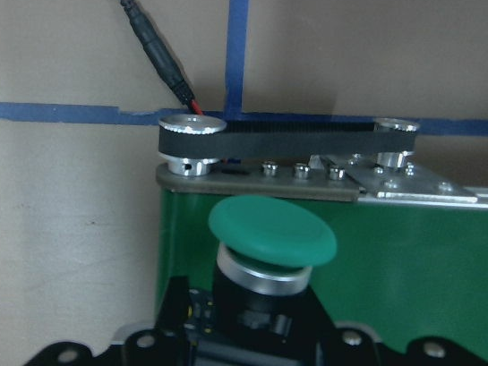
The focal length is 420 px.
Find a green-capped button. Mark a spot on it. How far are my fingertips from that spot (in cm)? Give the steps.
Where the fingertips would meet: pixel (236, 301), depth ≈ 16.0 cm
Green-capped button: pixel (271, 231), depth ≈ 13.4 cm
Ahead = object depth - fingertip depth = 13.4 - 16.0 = -2.6 cm
Right of the fingertips ≈ 0.9 cm
Down from the fingertips ≈ -3.2 cm
Distance = √(ahead² + right² + down²) = √((-2.6)² + 0.9² + (-3.2)²) = 4.2 cm
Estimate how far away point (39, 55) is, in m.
0.216
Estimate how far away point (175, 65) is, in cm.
21.8
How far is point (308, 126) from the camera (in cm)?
18.7
